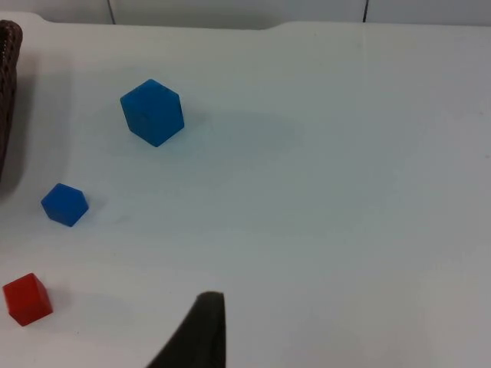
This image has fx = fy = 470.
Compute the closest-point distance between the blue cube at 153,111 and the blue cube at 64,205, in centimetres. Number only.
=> 10.6
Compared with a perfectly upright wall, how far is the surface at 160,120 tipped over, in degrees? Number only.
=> 2
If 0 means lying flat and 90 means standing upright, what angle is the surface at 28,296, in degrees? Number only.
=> 3
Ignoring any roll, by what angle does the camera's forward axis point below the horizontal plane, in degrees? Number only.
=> 49
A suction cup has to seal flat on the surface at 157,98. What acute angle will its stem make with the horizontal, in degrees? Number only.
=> 88
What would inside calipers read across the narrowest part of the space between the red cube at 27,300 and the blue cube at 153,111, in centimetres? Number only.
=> 20.2
